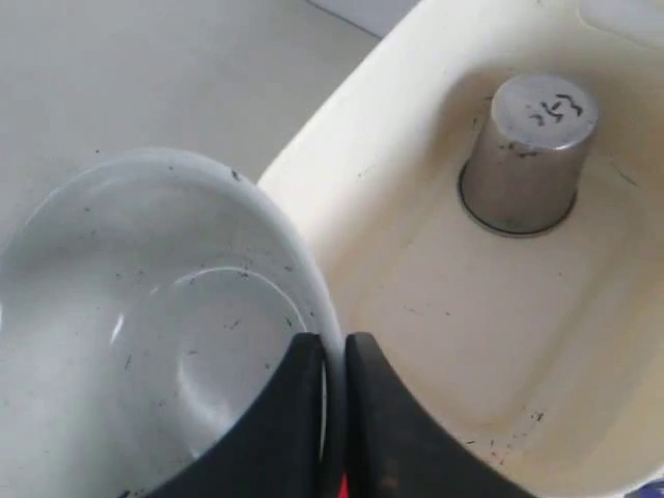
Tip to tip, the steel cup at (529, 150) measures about 100mm.
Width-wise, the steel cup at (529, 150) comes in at 63mm.
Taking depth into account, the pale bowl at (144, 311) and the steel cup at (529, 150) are 217mm apart.
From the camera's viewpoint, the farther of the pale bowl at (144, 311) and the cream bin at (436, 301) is the cream bin.
